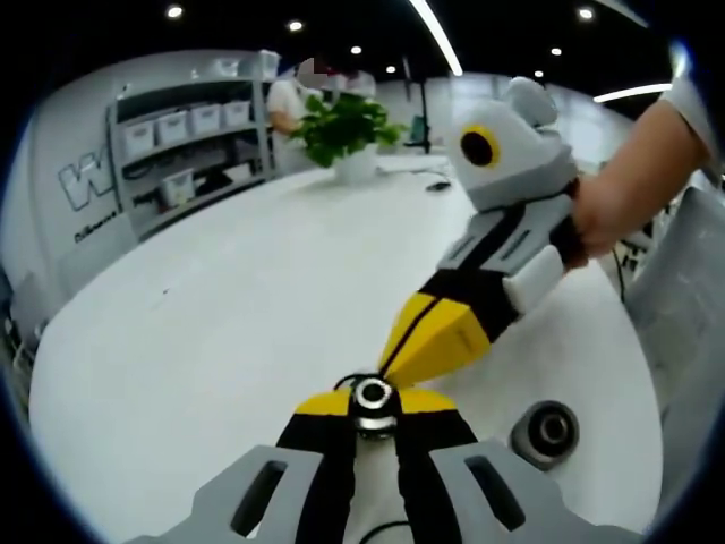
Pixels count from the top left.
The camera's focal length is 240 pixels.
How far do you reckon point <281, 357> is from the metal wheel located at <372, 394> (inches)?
The vector from point <281, 357> to the metal wheel located at <372, 394> has a length of 3.3 in.
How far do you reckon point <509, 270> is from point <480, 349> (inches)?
The vector from point <509, 270> to point <480, 349> has a length of 1.4 in.
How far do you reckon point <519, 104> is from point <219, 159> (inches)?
The vector from point <519, 104> to point <219, 159> has a length of 114.8 in.
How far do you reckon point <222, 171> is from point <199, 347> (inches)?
The vector from point <222, 171> to point <199, 347> has a length of 94.1 in.
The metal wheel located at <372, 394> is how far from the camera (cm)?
The z-distance from the camera to the metal wheel located at <372, 394> is 12.3 cm.
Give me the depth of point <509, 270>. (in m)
The estimated depth of point <509, 270> from the camera is 0.090 m.
